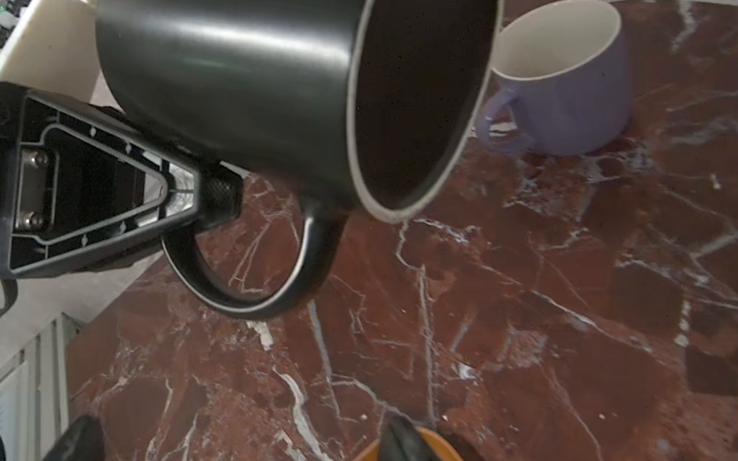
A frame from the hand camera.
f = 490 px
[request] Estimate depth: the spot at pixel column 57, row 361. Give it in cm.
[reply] 58.0cm.
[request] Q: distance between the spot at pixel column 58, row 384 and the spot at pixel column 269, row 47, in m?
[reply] 0.615m.
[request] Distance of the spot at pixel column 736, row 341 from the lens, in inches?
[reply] 13.6in.
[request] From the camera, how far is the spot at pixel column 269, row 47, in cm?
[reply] 10.2cm.
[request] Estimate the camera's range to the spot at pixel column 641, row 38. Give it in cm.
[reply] 50.0cm.
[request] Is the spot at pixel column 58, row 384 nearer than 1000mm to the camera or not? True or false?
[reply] True.
